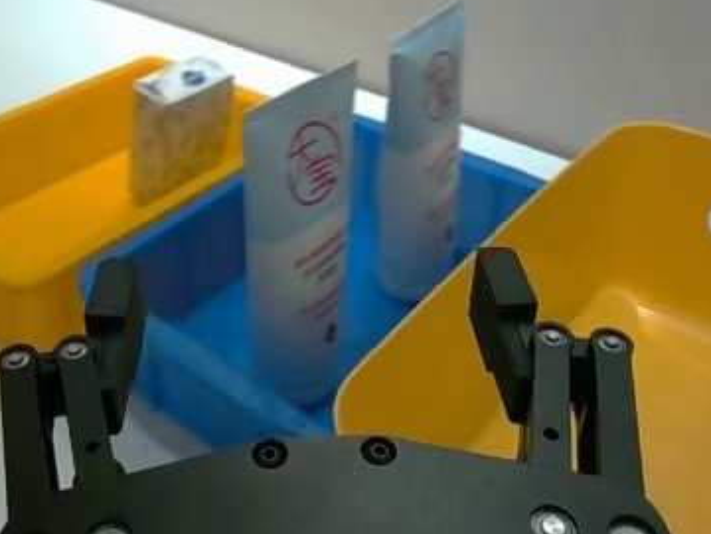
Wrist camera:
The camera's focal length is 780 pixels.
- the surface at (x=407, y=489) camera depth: 5 in
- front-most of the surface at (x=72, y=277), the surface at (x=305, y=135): The surface at (x=305, y=135)
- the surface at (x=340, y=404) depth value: 11 in
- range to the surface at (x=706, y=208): 17 in
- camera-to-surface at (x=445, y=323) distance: 13 in
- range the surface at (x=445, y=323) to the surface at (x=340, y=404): 3 in
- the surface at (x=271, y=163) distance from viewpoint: 12 in
